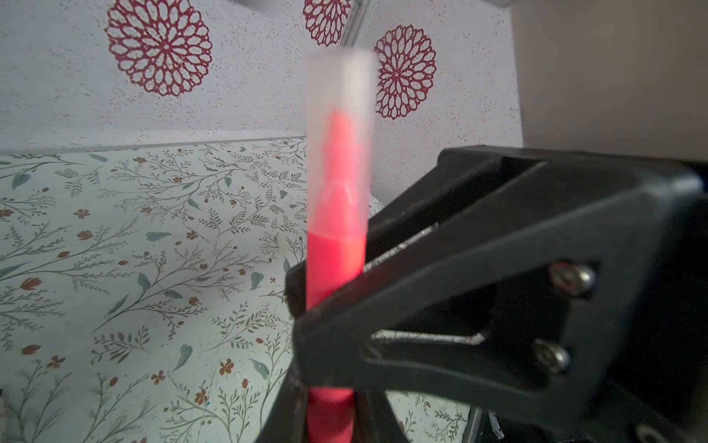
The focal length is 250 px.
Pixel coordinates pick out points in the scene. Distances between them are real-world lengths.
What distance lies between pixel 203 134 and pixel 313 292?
2.145 ft

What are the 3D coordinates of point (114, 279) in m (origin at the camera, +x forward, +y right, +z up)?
(0.315, -0.278, -0.072)

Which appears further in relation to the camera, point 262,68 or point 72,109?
point 262,68

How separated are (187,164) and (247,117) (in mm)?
231

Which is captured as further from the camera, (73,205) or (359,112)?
(73,205)

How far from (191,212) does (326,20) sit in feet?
1.86

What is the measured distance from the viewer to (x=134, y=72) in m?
0.45

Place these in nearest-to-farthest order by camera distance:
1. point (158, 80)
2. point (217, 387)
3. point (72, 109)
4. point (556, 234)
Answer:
1. point (556, 234)
2. point (217, 387)
3. point (72, 109)
4. point (158, 80)

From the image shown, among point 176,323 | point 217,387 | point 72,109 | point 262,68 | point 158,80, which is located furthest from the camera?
point 262,68

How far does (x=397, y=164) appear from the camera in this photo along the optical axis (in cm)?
73.7

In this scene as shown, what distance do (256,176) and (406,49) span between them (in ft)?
1.61

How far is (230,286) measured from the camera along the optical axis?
372 millimetres

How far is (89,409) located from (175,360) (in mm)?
74

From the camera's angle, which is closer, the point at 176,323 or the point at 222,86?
the point at 176,323

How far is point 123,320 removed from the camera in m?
0.29

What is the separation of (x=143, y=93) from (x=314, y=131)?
0.59 m

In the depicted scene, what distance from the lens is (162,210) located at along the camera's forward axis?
1.353 feet

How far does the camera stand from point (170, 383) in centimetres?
27.0

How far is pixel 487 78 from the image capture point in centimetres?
54.9

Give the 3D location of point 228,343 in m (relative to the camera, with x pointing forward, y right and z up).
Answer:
(0.319, -0.135, -0.150)

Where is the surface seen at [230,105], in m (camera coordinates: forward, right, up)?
(0.613, -0.254, 0.261)

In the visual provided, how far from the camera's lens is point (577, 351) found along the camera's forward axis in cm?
5.9

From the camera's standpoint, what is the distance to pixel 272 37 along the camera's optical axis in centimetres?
57.8
